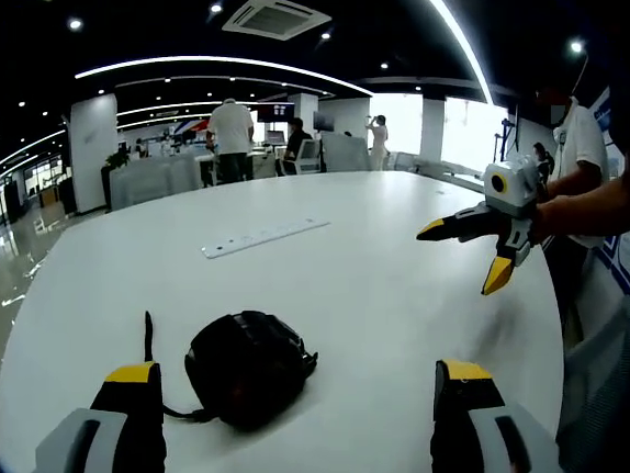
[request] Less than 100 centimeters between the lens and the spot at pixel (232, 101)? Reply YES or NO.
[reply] NO.
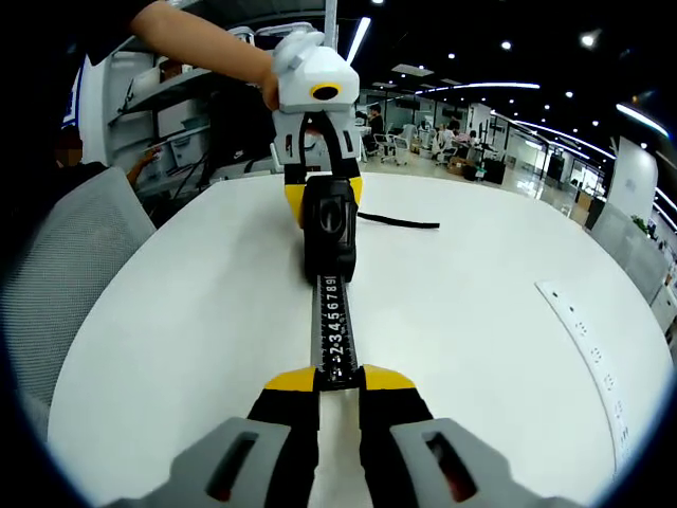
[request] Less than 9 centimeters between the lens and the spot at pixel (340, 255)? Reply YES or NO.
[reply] NO.
